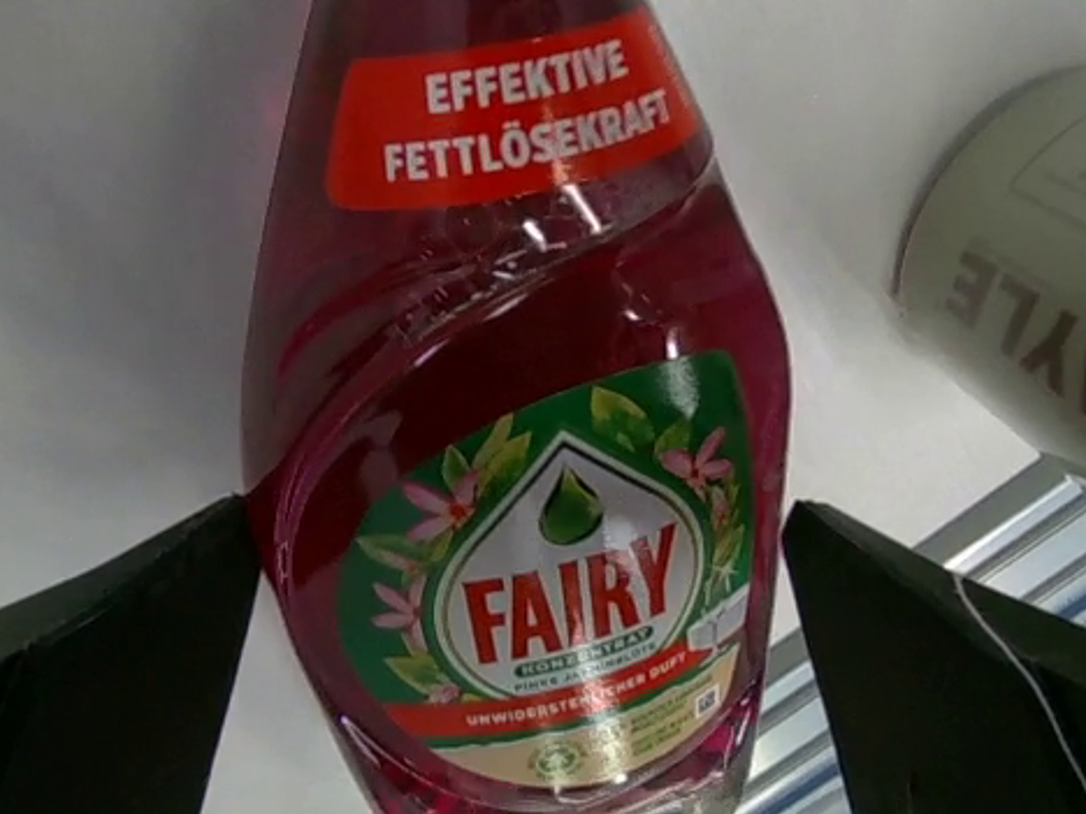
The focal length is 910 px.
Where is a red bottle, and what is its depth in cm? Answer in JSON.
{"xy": [518, 390], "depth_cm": 11.9}
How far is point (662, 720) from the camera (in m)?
0.165
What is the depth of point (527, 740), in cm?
15.6
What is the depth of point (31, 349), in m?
0.144
